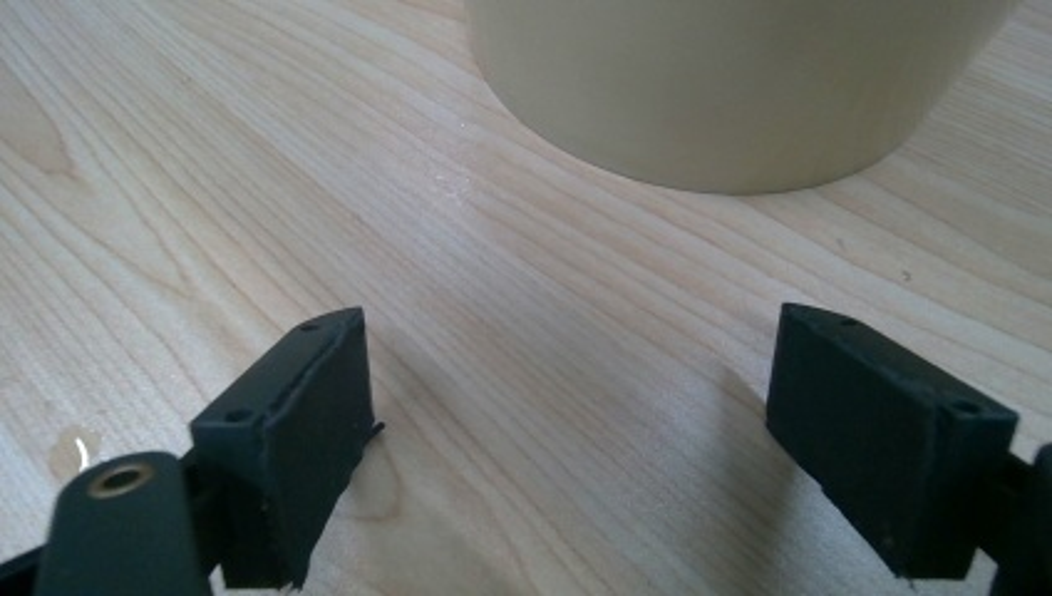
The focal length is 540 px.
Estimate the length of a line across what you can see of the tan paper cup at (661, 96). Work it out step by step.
True size: about 10.2 cm
Edges: (499, 96), (939, 96)
Size in pixels = 939 - 499 = 440 px
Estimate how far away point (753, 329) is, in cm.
11.3
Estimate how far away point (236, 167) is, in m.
0.135
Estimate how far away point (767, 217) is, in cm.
12.6
